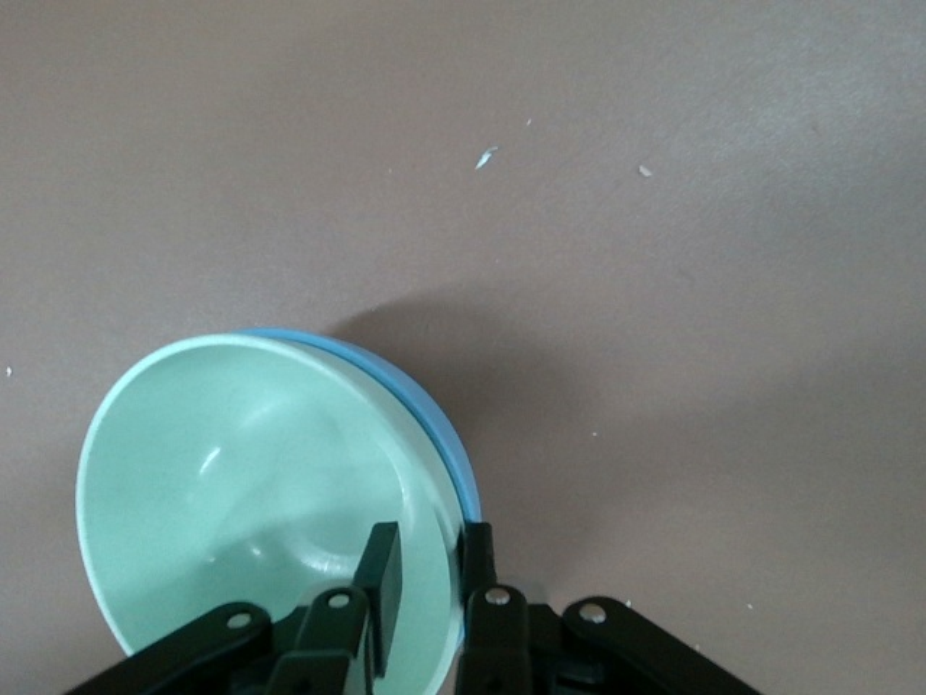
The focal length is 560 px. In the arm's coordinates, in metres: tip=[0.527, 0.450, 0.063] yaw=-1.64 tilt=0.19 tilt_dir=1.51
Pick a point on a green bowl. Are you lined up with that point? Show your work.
Green bowl: at (246, 459)
Where the gripper would land: (467, 481)
Offset right in the picture ≈ -0.078 m
Offset up in the picture ≈ 0.015 m
Picture right, in the arm's axes = (cos(yaw), sin(yaw)) = (cos(-1.64), sin(-1.64)) = (-0.069, -0.998)
Picture up, in the arm's axes = (-sin(yaw), cos(yaw)) = (0.998, -0.069)
Move = offset right × picture right + offset up × picture up = -0.078 × (-0.069, -0.998) + 0.015 × (0.998, -0.069) = (0.020, 0.077) m
Target = tip + move = (0.527, 0.450) + (0.020, 0.077) = (0.547, 0.527) m
Length of the move = √(0.020² + 0.077²) = 0.080 m
Lined up (within 0.02 m)? 0.080 ≥ 0.02, so no
